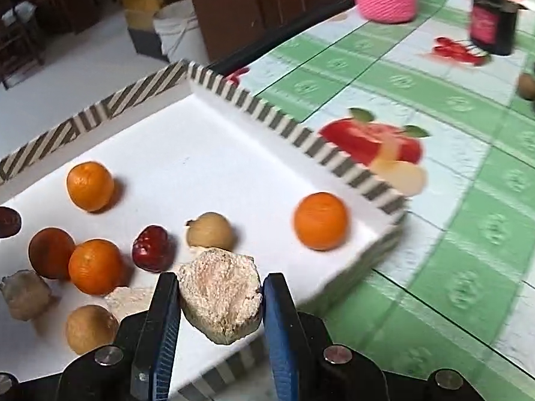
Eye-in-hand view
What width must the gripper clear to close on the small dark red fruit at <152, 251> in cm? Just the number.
2.3
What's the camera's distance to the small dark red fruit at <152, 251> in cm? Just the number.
20.1
